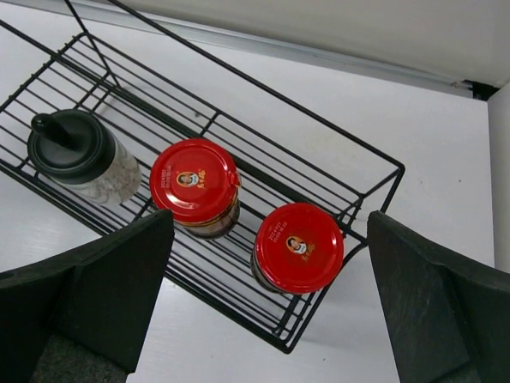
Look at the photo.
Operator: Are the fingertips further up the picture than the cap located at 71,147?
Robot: No
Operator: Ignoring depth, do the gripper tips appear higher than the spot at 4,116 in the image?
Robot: No
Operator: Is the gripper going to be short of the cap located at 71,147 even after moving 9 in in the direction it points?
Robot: No
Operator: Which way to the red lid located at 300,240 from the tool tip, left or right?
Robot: Right
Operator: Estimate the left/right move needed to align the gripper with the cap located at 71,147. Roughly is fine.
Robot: Left: 7 in
